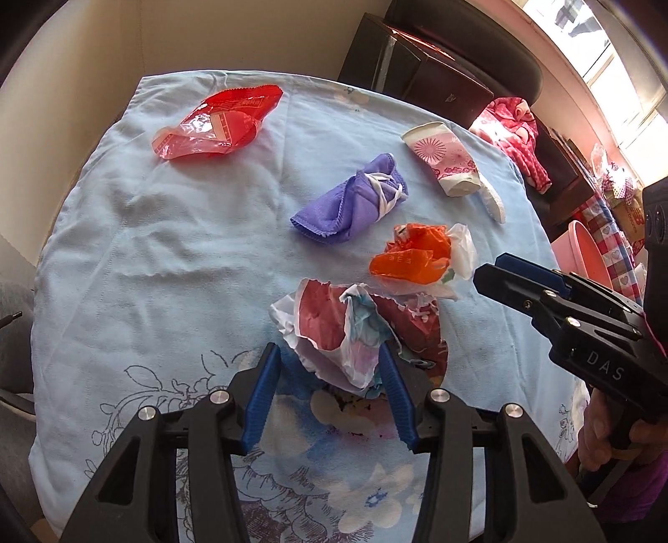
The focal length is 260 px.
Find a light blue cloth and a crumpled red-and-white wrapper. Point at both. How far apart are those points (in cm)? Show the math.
Light blue cloth: at (146, 251), depth ~ 12.5 cm
Crumpled red-and-white wrapper: at (329, 333), depth ~ 11.6 cm
Difference across the image ~ 11.8 cm
Depth difference = 12.5 - 11.6 = 0.9 cm
Straight-line distance = sqrt(difference across the image**2 + depth difference**2) = sqrt(11.8**2 + 0.9**2) = 11.8 cm
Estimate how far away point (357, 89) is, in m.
0.232
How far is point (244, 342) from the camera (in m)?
0.125
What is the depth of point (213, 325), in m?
0.124
